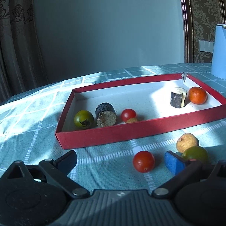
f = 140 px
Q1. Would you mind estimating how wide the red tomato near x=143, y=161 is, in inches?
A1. I'd put it at 1.0 in.

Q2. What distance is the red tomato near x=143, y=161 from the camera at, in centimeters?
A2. Around 14.9 cm.

